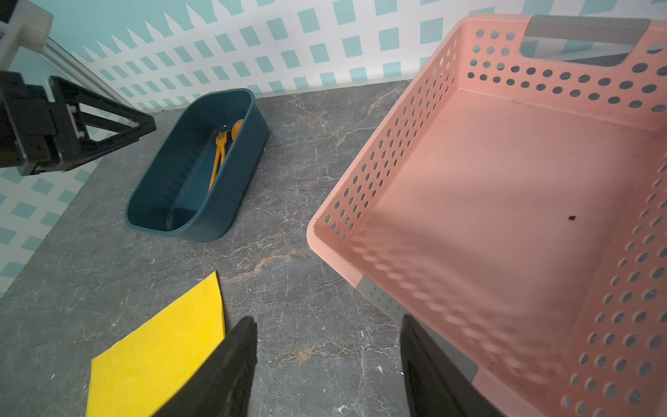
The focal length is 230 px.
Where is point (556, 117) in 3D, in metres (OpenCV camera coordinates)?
(0.251, -0.084, 0.256)

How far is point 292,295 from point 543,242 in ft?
0.826

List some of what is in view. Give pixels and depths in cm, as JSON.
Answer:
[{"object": "yellow paper napkin", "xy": [159, 346], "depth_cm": 29.5}, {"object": "pink perforated basket", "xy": [505, 181], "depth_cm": 24.4}]

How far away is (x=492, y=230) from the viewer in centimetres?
22.8

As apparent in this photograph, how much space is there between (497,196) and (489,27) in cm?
16.9

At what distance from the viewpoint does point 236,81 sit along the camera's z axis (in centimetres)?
51.6

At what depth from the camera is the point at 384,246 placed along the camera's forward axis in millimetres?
255

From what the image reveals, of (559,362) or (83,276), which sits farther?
(83,276)

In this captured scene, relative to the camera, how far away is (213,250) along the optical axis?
340 mm

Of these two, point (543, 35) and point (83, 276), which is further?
point (83, 276)

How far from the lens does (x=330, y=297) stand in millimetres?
254

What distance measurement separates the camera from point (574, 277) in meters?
0.193

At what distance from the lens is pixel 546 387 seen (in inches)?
6.69

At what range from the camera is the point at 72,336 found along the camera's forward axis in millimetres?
358

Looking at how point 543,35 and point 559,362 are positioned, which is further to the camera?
point 543,35

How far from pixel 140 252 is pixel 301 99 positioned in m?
0.372

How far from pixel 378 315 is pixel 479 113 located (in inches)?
10.08

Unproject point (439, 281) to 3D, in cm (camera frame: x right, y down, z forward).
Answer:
(10.7, 7.3, 22.3)
